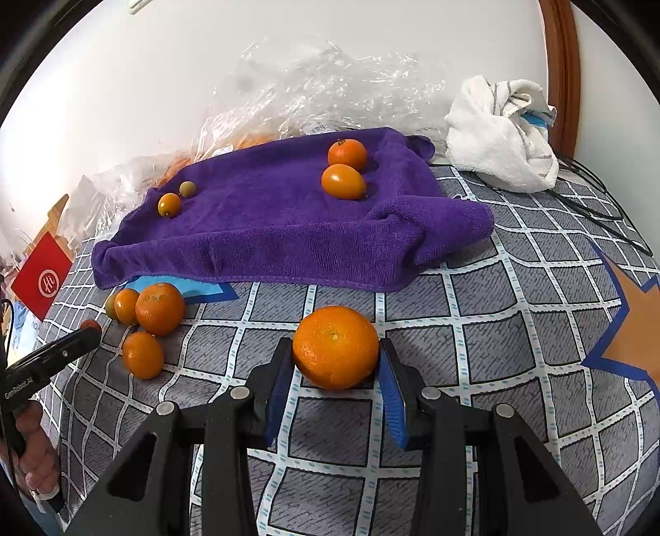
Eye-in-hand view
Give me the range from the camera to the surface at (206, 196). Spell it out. Thirty centimetres
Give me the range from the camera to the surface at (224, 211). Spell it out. Twenty-five centimetres
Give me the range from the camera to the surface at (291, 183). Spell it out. Twenty-six centimetres
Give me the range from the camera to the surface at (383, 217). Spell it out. Fourteen centimetres
